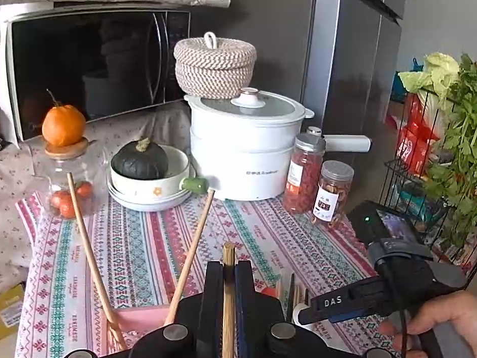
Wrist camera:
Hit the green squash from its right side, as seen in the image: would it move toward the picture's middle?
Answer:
No.
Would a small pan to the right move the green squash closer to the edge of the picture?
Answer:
Yes.
